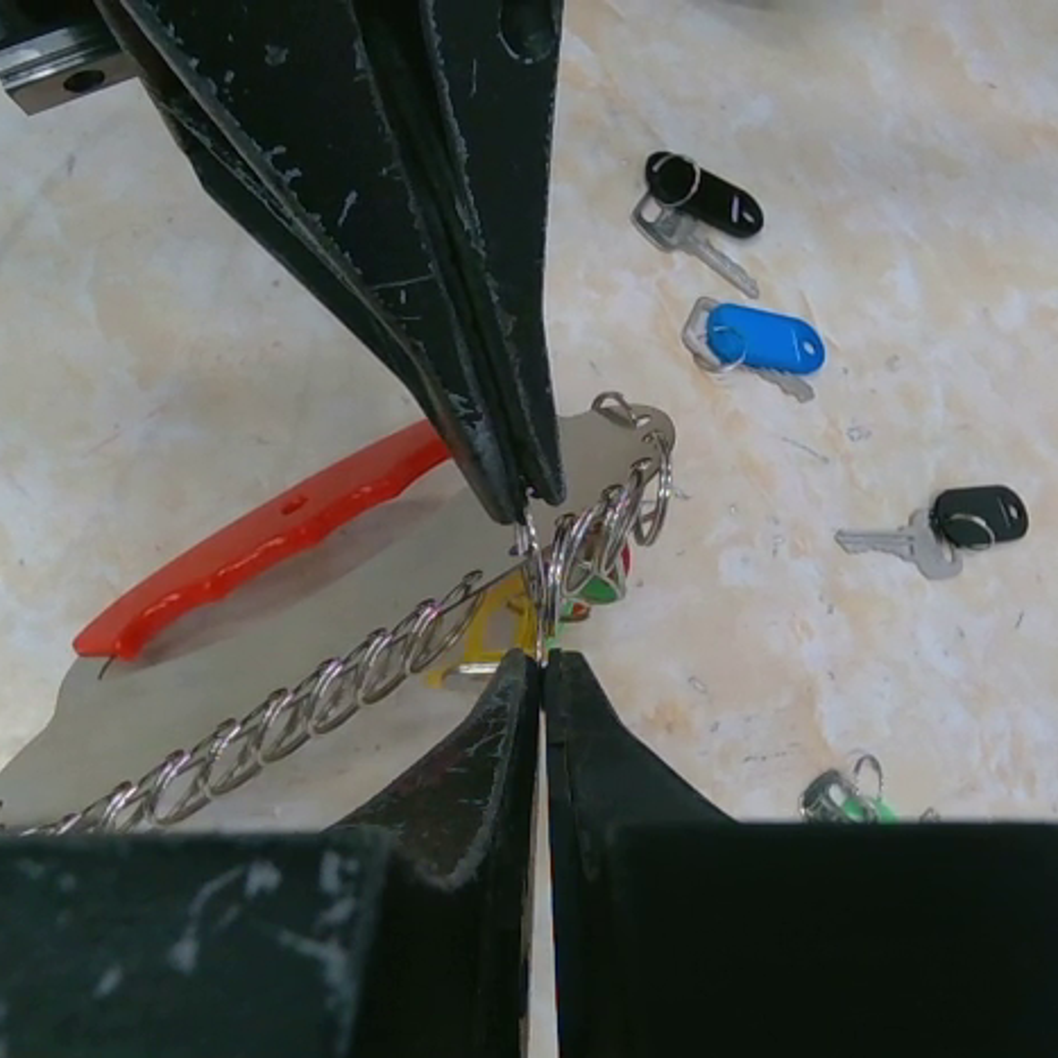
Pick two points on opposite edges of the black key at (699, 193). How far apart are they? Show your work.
True size ≈ 4.8 cm
Opposite edges: (646, 167), (762, 225)
Size in pixels = sqrt((762 - 646)^2 + (225 - 167)^2) = 130 px
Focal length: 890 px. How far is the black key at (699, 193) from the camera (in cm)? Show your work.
Distance from the camera = focal length * true size / size in pixels = 890 * 4.8 / 130 = 32.9 cm
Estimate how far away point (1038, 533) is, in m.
0.340
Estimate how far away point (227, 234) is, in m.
0.249
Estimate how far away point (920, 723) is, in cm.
29.4
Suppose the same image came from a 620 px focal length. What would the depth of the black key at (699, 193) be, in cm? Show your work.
Distance from the camera = focal length * true size / size in pixels = 620 * 4.8 / 130 = 22.9 cm
